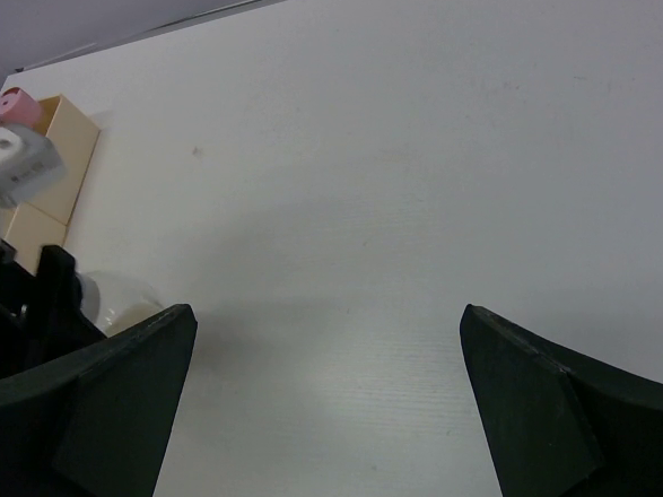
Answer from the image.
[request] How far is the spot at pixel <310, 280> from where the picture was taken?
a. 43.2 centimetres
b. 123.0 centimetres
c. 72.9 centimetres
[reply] a
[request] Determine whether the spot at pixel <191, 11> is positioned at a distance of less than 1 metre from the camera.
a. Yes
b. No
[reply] a
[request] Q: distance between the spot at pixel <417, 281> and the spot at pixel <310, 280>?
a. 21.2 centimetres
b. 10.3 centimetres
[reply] b
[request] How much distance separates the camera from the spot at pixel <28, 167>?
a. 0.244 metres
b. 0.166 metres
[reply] a
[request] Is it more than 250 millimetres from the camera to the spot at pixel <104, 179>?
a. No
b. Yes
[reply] b
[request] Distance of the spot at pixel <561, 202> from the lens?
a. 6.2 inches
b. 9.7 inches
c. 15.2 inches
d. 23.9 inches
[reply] c
